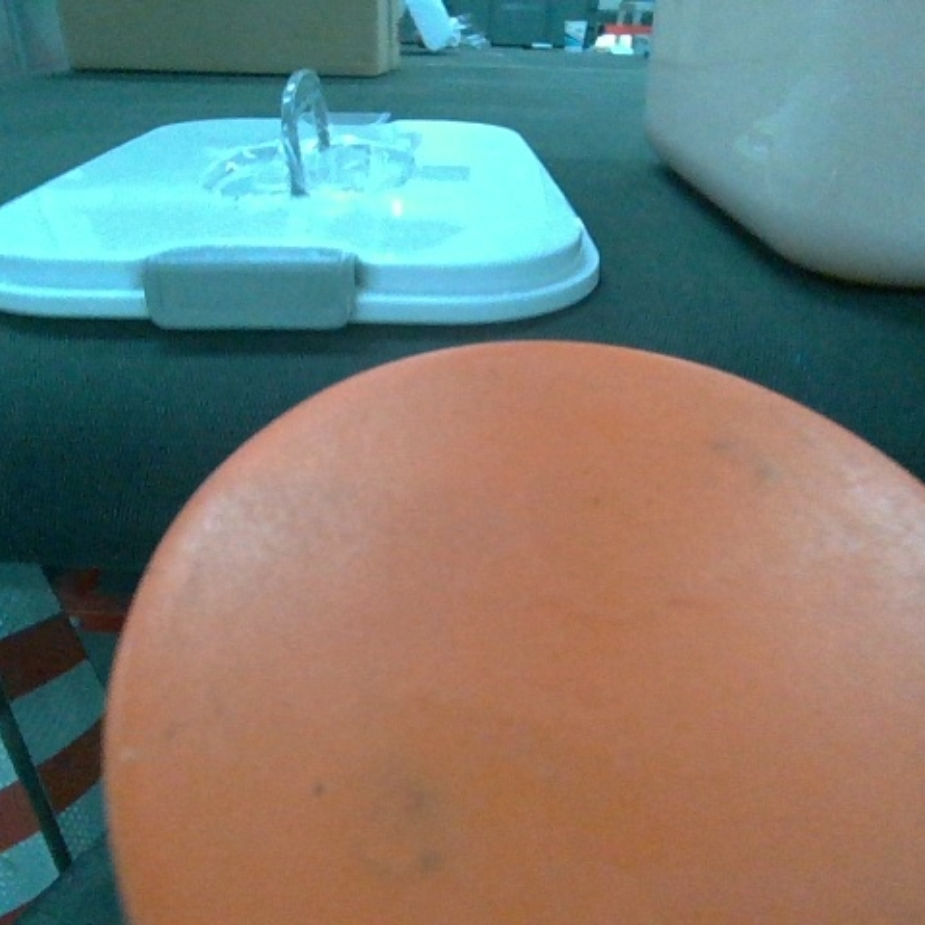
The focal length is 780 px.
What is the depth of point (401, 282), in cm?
25.6
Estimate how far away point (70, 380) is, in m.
0.24
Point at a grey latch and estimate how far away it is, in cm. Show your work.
Position in the image: (209, 288)
Opposite edges: (145, 287), (355, 287)
Size in pixels = 355 − 145 = 210 px
Real size ≈ 6.7 cm
Depth = focal length × real size / size in pixels = 780 × 6.7 / 210 = 24.9 cm
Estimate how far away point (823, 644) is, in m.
0.06
